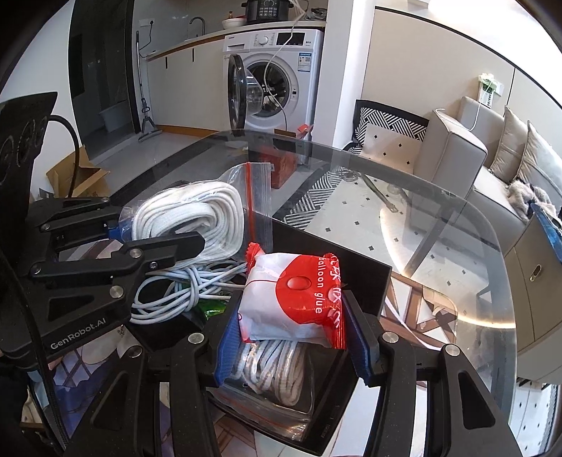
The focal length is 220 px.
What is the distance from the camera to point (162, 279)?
0.465ft

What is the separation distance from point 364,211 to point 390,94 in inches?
54.66

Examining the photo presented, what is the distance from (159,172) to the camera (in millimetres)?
379

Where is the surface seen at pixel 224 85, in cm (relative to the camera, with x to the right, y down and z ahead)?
(-37.3, -91.6, 115.1)

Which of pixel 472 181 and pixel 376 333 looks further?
pixel 472 181

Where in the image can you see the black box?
[364,277]

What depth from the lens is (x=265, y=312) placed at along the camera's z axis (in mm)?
96

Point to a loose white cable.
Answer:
(175,295)

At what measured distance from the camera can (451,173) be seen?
661mm

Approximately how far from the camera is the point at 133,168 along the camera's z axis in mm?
1322

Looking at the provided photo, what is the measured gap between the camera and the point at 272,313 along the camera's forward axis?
9.5cm

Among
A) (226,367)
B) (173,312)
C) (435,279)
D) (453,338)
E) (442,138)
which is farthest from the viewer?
(442,138)

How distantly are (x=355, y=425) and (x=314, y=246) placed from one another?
14.2cm

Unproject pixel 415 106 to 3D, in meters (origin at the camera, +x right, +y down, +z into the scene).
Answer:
(0.894, -0.856, 1.115)

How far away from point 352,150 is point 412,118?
52.1 centimetres

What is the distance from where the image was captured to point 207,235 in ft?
0.494

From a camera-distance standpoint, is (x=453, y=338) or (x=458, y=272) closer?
(x=453, y=338)

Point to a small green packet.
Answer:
(211,309)

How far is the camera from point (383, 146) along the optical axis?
1.426 metres

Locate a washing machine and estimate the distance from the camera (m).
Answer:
[282, 74], 0.957 m

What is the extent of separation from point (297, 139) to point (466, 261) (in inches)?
16.55

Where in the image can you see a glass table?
(443, 217)
